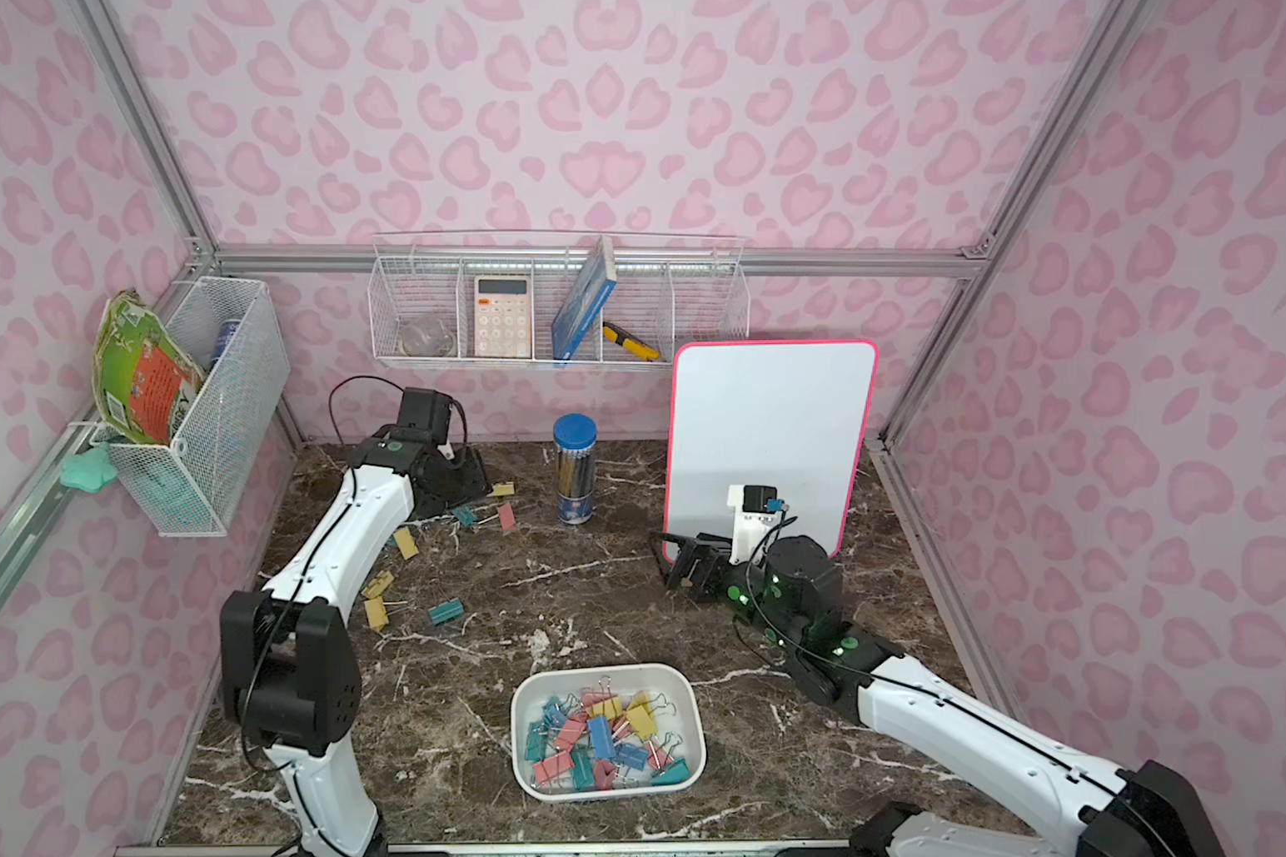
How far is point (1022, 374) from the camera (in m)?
0.934
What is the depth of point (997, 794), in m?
0.482
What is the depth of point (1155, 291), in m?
0.727
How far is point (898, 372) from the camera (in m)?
1.158
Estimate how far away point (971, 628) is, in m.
1.007
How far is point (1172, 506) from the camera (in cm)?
71.3
